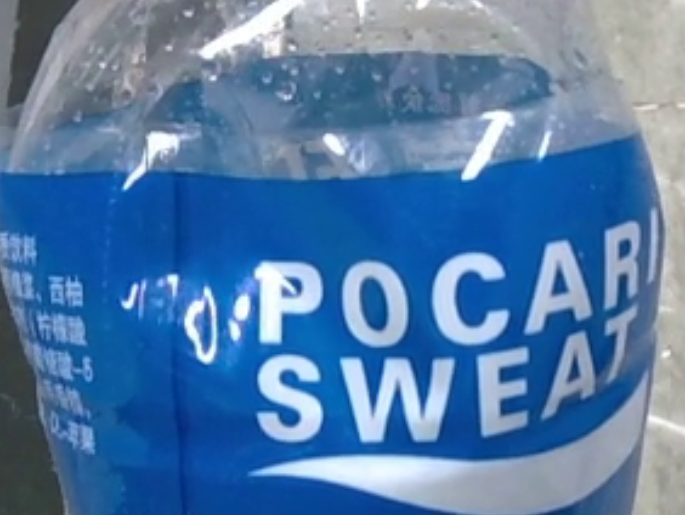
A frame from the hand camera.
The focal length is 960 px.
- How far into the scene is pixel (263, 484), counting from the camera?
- I'd estimate 6.5 centimeters.
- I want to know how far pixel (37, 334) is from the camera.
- Pixel (37, 334) sits about 7.4 centimeters away.
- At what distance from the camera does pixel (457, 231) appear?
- Somewhere near 6.3 centimeters.
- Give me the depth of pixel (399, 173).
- Roughly 6.3 centimeters from the viewpoint.
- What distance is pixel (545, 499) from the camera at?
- 6.9 centimeters or so.
